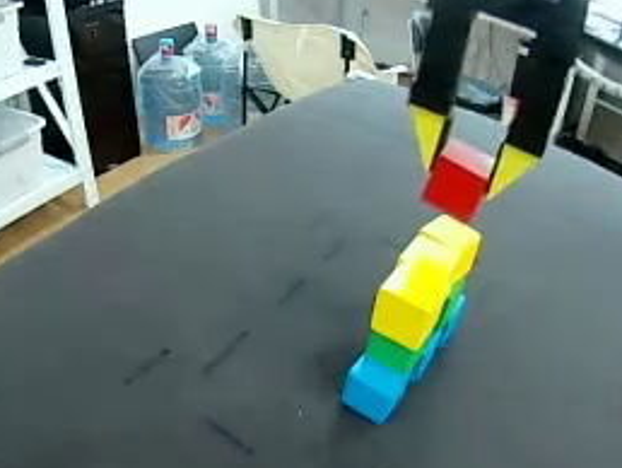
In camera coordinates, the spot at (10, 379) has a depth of 28.5 centimeters.
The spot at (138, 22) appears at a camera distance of 210.4 centimeters.
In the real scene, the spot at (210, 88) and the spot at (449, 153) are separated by 200.0 centimeters, point to point.
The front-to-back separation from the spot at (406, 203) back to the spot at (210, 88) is 160.8 centimeters.
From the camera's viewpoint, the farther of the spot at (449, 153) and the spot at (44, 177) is the spot at (44, 177).
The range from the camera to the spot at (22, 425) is 25.9 centimeters.
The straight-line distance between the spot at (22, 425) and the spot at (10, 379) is 4.2 centimeters.
